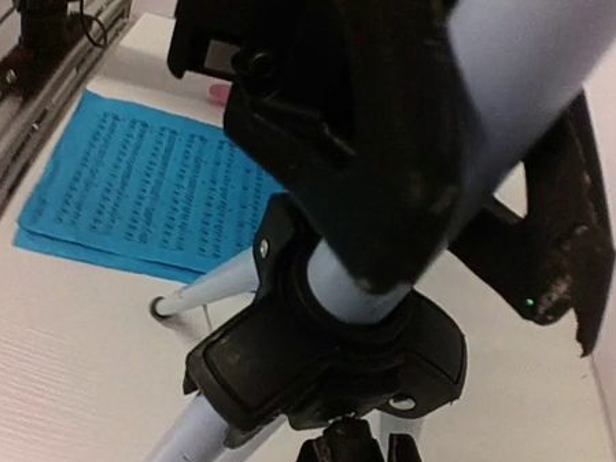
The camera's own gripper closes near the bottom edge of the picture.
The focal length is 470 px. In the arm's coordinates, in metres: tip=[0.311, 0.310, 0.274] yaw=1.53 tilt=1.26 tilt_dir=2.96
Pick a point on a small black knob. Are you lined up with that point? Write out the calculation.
Small black knob: pixel (351, 453)
Spot straight below the gripper: (359, 460)
Offset right in the picture: about -0.005 m
Offset up in the picture: about -0.001 m
Picture right, in the arm's axes = (cos(yaw), sin(yaw)) = (cos(1.53), sin(1.53)) = (0.041, 0.999)
Picture up, in the arm's axes = (-sin(yaw), cos(yaw)) = (-0.999, 0.041)
Move = offset right * picture right + offset up * picture up = -0.005 * (0.041, 0.999) + (-0.001) * (-0.999, 0.041) = (0.001, -0.005) m
New position = tip + move = (0.311, 0.310) + (0.001, -0.005) = (0.312, 0.305) m
Length of the move = sqrt(0.001^2 + (-0.005)^2) = 0.005 m
Lined up (within 0.02 m)? 0.005 < 0.02, so yes
